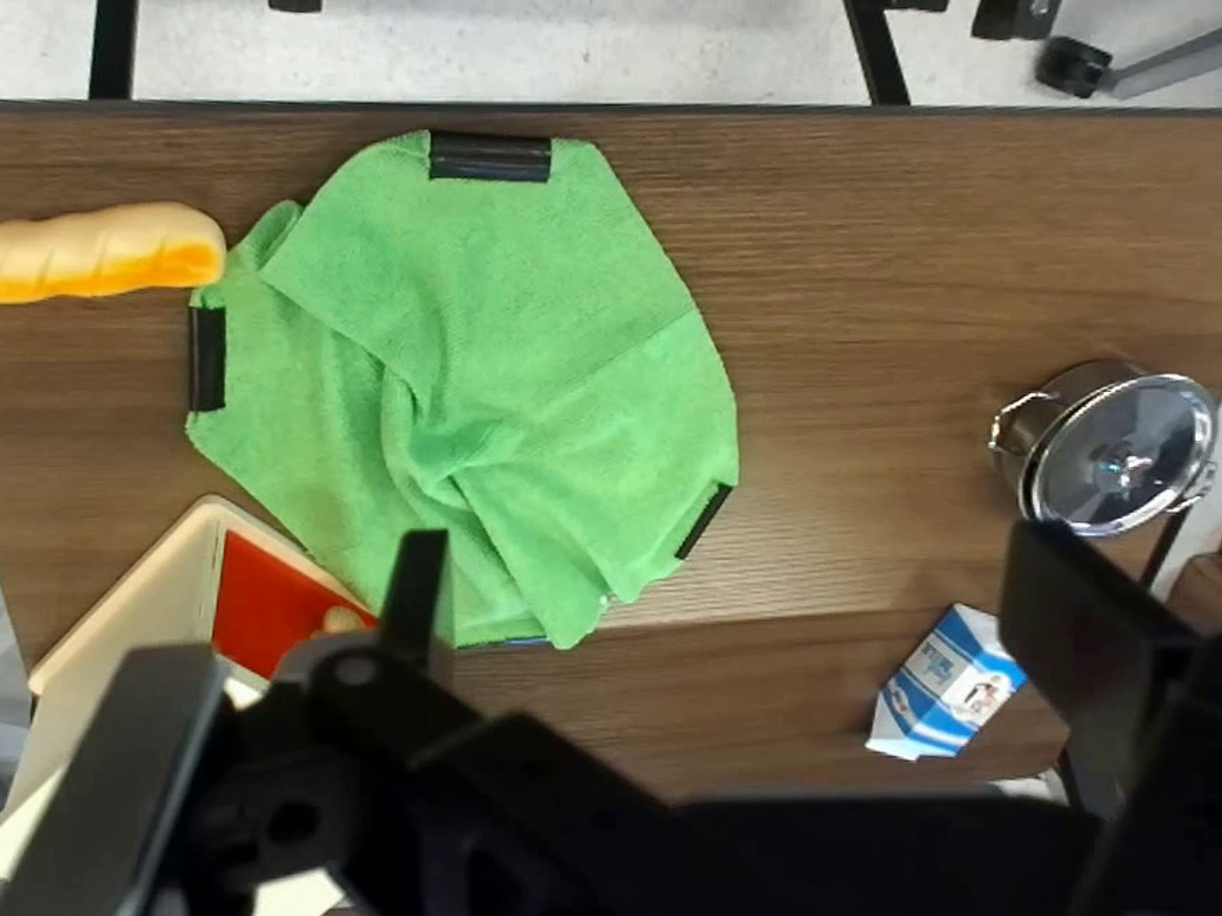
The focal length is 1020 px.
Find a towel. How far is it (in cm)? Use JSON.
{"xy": [477, 392], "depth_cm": 47.5}
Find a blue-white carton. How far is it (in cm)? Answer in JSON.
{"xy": [952, 684], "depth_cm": 60.5}
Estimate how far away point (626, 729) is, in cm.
62.6
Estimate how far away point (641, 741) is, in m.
0.635
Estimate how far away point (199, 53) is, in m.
1.016
